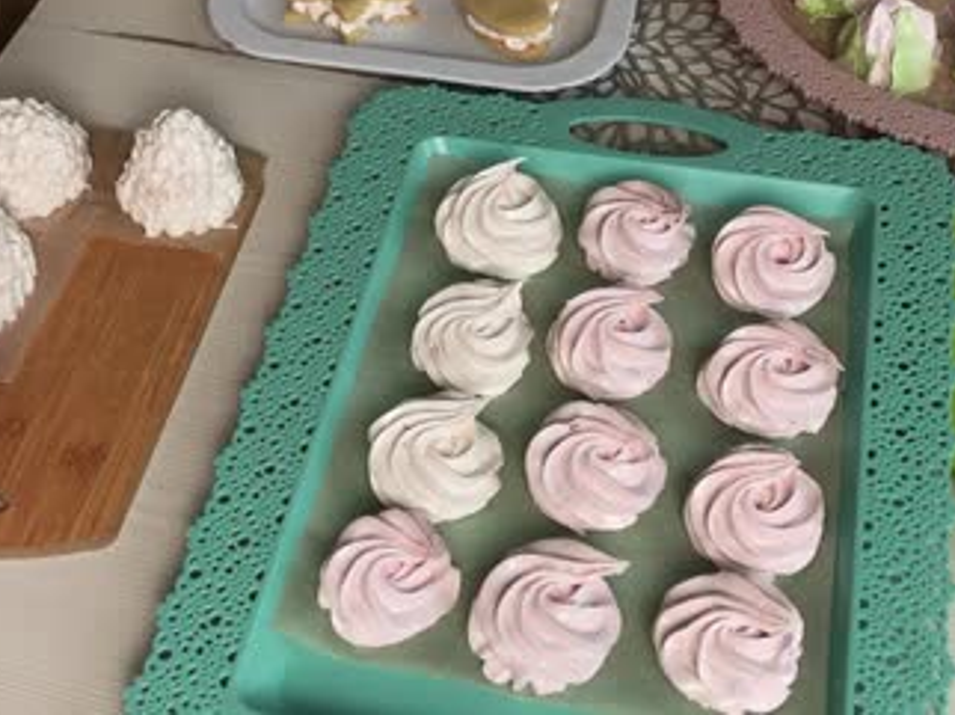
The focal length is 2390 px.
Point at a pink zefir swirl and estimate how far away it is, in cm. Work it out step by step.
Location: (547, 615)
Edges: (493, 680), (600, 553)
Apparent span = sqrt((600 - 493)^2 + (680 - 553)^2) = 166 px
True span ≈ 6.6 cm
Distance = focal length * true span / apparent span = 2390 * 6.6 / 166 = 95.0 cm
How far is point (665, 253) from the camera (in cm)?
105.6
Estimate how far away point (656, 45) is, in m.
1.19
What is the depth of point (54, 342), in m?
1.05
